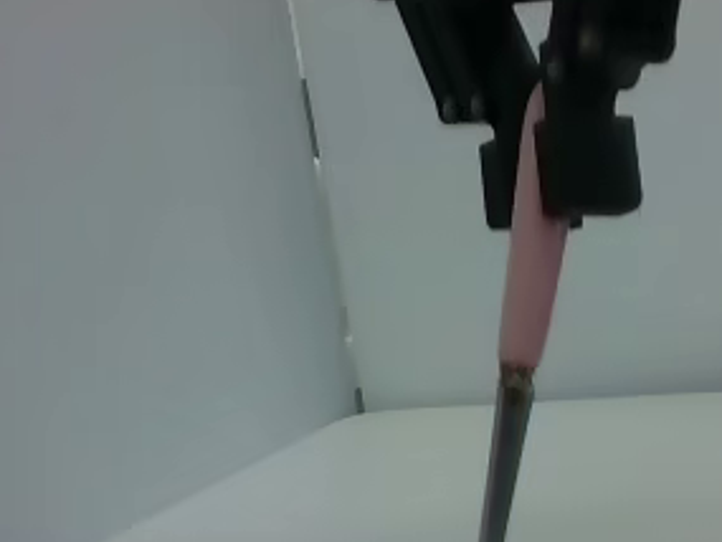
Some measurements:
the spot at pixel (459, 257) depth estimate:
36 in
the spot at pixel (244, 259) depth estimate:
35 in
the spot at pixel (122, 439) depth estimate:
31 in
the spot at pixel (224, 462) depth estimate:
33 in
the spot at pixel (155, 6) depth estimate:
33 in
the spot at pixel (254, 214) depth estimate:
35 in
